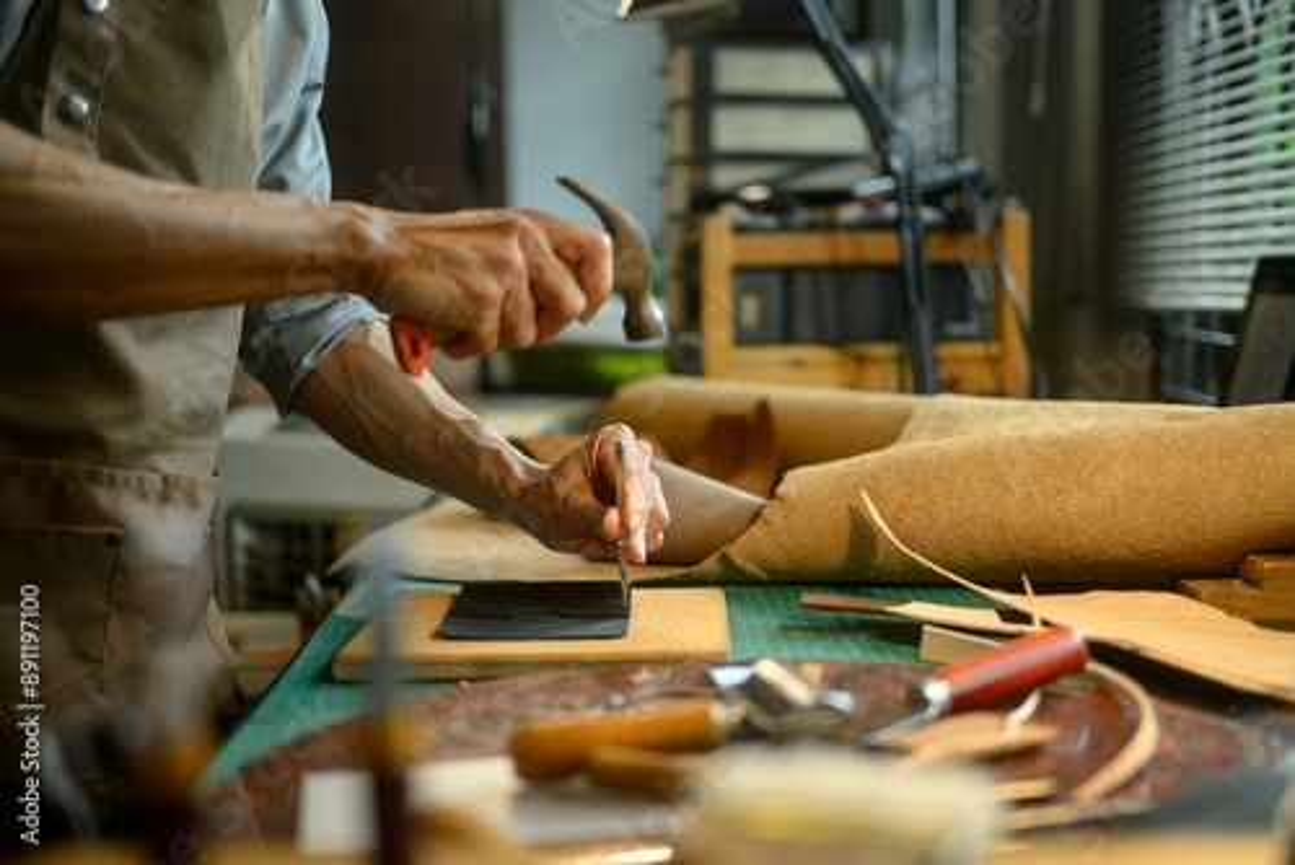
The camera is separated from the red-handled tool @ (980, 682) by 0.99 meters.
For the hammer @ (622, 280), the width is 0.12 meters.
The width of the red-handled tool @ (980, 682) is 0.03 meters.
